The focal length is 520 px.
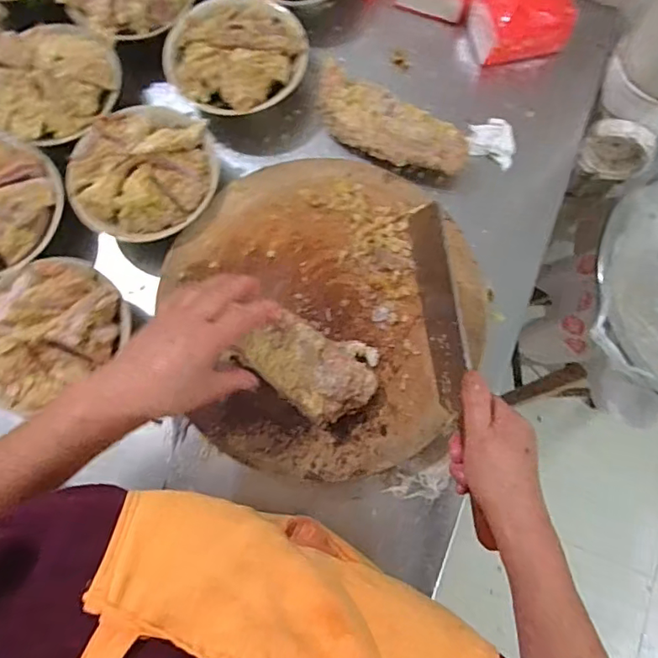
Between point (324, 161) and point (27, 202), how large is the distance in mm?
323

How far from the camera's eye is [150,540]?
0.837 ft

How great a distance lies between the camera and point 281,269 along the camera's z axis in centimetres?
56.7

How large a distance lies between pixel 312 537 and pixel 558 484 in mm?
1188

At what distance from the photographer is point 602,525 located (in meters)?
1.29

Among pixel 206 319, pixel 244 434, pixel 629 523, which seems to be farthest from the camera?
pixel 629 523

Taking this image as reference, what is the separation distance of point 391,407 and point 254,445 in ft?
0.46

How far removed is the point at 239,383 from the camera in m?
0.44

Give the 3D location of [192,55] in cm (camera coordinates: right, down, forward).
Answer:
(-15.8, -31.7, 59.6)

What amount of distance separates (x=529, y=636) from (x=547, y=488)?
113.1 centimetres

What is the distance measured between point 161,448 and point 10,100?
0.43 meters

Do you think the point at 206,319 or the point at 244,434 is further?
the point at 244,434

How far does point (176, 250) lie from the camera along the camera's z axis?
558 millimetres

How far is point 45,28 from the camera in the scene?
61.4cm

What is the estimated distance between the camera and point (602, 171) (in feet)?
2.43

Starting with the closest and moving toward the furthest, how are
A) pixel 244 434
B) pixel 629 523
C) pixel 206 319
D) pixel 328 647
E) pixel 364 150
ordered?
pixel 328 647 → pixel 206 319 → pixel 244 434 → pixel 364 150 → pixel 629 523

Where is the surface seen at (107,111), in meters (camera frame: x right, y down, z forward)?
(-0.256, -0.252, 0.597)

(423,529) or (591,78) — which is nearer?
(423,529)

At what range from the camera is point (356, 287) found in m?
0.56

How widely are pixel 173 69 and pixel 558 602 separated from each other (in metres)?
0.64

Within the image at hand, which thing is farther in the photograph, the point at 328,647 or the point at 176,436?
the point at 176,436

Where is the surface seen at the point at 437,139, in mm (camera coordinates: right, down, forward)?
(127, -222, 609)

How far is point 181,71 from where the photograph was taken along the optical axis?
0.60 m
